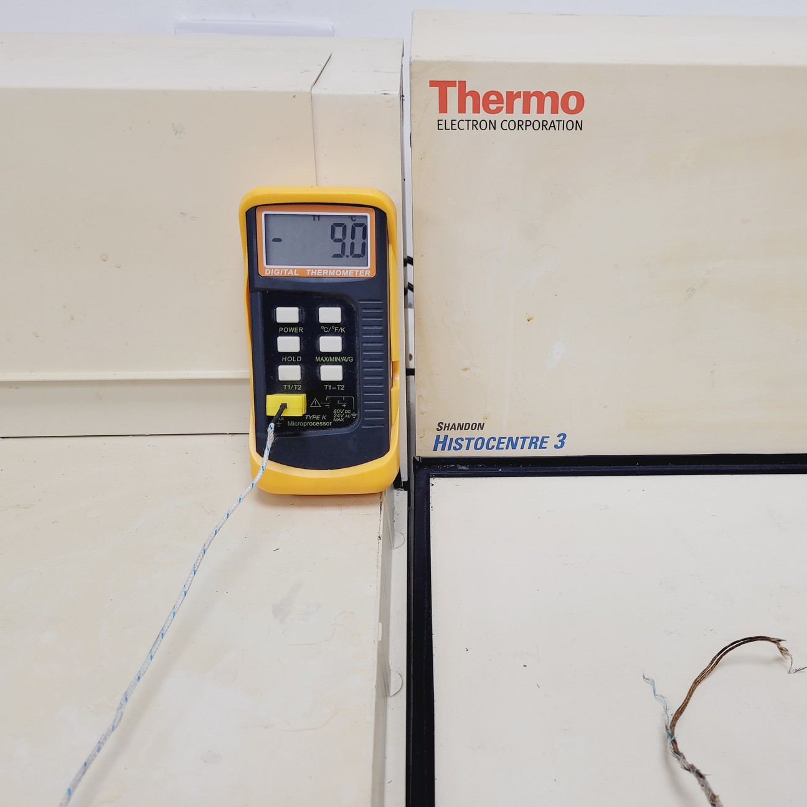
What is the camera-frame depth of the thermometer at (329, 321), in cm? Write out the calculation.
Opposite edges: (317, 186), (329, 495)
Actual size parallel to the image plane ≈ 15.3 cm
Size in pixels = √((329 − 317)² + (495 − 186)²) = 309 px
Focal length ≈ 810 px
Depth = focal length × actual size ÷ size in pixels = 810 × 15.3 ÷ 309 = 40.1 cm
